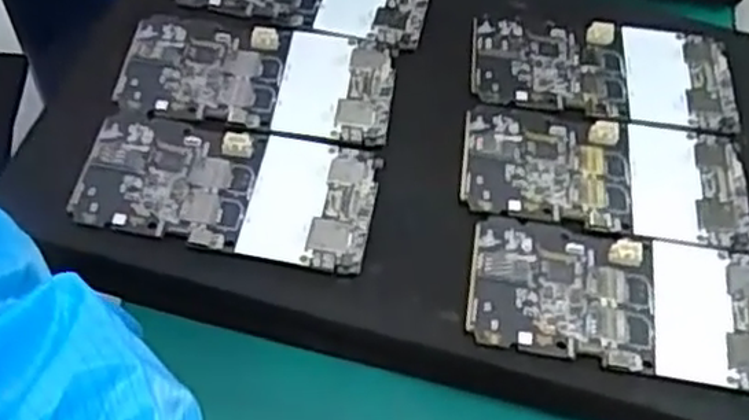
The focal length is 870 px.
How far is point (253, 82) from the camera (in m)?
0.420
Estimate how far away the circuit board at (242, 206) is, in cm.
39.0
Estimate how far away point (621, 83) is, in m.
0.438
